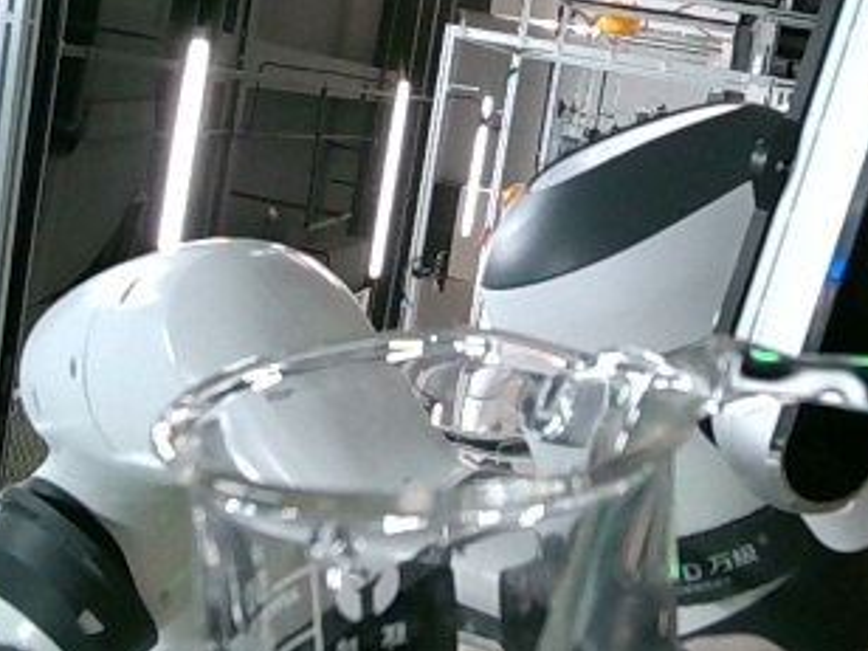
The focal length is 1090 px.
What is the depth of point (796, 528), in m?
0.259
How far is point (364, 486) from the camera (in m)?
0.128
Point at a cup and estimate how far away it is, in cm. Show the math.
Pixel: (435, 550)
Opposite edges: (201, 590), (672, 590)
Size in the image = 672 - 201 = 471 px
Physical size ≈ 4.4 cm
Depth = focal length × physical size / size in the image = 1090 × 4.4 / 471 = 10.2 cm
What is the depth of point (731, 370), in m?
0.168
